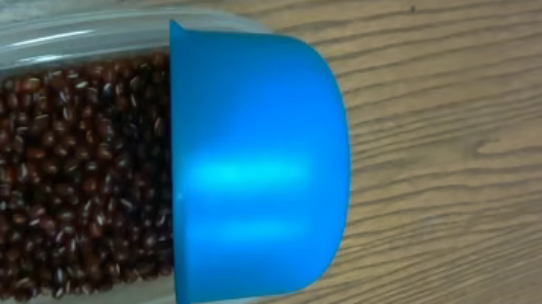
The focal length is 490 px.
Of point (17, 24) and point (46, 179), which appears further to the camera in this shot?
point (17, 24)

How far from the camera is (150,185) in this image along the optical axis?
19.3 centimetres

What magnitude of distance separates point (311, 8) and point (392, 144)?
9.8 centimetres

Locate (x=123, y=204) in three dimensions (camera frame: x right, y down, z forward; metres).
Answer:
(-0.059, 0.021, 0.189)

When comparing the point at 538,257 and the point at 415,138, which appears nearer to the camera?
the point at 415,138

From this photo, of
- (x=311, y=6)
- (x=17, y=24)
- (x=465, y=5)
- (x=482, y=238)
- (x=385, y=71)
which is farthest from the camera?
(x=482, y=238)

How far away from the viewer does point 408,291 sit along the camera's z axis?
341 millimetres

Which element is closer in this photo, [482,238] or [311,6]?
[311,6]

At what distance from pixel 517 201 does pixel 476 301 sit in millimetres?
78

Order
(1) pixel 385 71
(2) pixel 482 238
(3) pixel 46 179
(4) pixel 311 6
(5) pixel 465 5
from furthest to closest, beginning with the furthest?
1. (2) pixel 482 238
2. (5) pixel 465 5
3. (1) pixel 385 71
4. (4) pixel 311 6
5. (3) pixel 46 179

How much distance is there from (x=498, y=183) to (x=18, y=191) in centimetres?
31.4

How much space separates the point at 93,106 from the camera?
0.19 metres

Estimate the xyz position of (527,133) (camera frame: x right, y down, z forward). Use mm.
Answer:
(176, -11, 369)

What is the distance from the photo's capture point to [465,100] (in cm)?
33.8

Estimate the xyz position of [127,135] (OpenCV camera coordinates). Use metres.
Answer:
(-0.057, -0.007, 0.190)

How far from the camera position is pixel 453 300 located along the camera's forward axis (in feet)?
1.19

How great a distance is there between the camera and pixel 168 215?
19.7 centimetres

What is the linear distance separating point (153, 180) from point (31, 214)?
0.162 feet

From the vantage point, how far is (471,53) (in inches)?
13.14

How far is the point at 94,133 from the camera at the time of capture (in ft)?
0.61

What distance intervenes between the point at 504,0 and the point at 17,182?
0.31m

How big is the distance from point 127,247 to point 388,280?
200 millimetres

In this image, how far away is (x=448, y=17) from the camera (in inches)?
12.63
